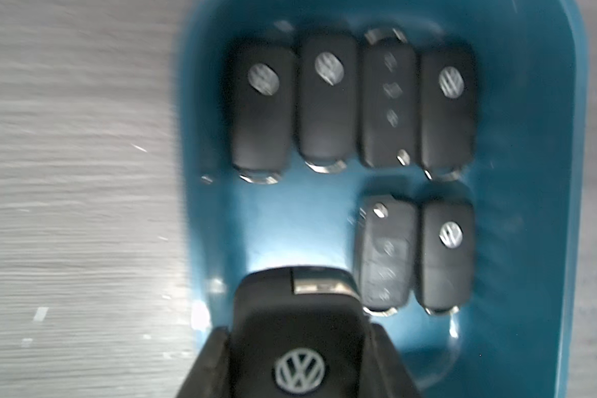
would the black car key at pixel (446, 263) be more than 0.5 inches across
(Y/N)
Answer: Y
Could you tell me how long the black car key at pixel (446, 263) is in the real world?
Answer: About 2.3 inches
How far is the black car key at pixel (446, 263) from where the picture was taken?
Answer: About 7.4 inches
